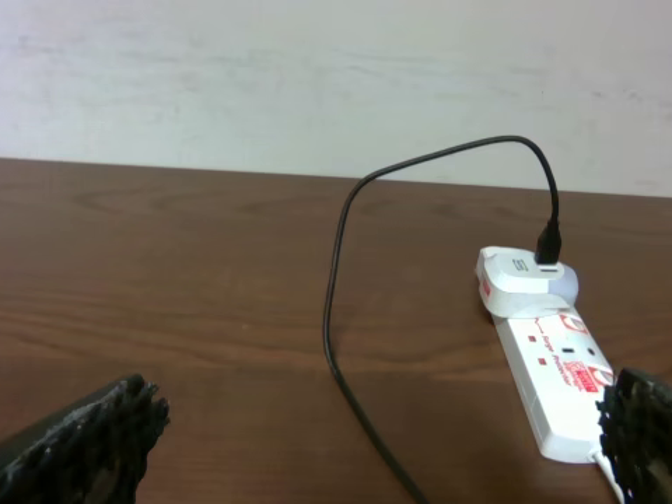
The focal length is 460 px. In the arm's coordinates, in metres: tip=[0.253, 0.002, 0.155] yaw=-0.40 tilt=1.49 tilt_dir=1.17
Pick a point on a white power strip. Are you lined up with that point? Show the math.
White power strip: at (559, 371)
Where the gripper would land if lowered straight down: below the picture
Offset right in the picture: about 0.126 m
Offset up in the picture: about 0.156 m
Picture right, in the arm's axes = (cos(yaw), sin(yaw)) = (cos(-0.40), sin(-0.40)) = (0.921, -0.389)
Picture up, in the arm's axes = (-sin(yaw), cos(yaw)) = (0.389, 0.921)
Move = offset right * picture right + offset up * picture up = 0.126 * (0.921, -0.389) + 0.156 * (0.389, 0.921) = (0.177, 0.095) m
Goal = tip + move = (0.253, 0.002) + (0.177, 0.095) = (0.430, 0.097) m
Distance to move = sqrt(0.177^2 + 0.095^2) = 0.201 m
Lined up (within 0.02 m)? 0.201 >= 0.02, so no
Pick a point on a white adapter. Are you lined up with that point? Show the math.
White adapter: at (524, 277)
Where the gripper would land if lowered straight down: below the picture
Offset right in the picture: about 0.114 m
Offset up in the picture: about 0.218 m
Picture right, in the arm's axes = (cos(yaw), sin(yaw)) = (cos(-0.40), sin(-0.40)) = (0.921, -0.389)
Picture up, in the arm's axes = (-sin(yaw), cos(yaw)) = (0.389, 0.921)
Move = offset right * picture right + offset up * picture up = 0.114 * (0.921, -0.389) + 0.218 * (0.389, 0.921) = (0.190, 0.156) m
Goal = tip + move = (0.253, 0.002) + (0.190, 0.156) = (0.443, 0.158) m
Distance to move = sqrt(0.190^2 + 0.156^2) = 0.246 m
Lined up (within 0.02 m)? 0.246 >= 0.02, so no
